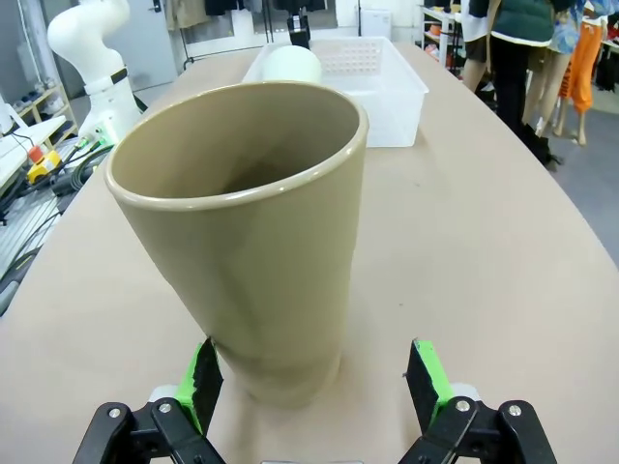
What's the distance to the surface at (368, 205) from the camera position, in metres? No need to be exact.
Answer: It's roughly 0.32 metres from the lens.
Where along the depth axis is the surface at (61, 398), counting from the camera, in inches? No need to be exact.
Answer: Estimated at 8 inches.
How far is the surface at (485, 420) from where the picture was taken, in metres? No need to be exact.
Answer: The depth is 0.08 metres.
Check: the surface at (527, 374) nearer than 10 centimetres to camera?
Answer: no
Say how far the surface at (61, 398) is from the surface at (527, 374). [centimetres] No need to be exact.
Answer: It's about 33 centimetres.
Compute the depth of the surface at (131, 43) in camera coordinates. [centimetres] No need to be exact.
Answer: Looks like 297 centimetres.
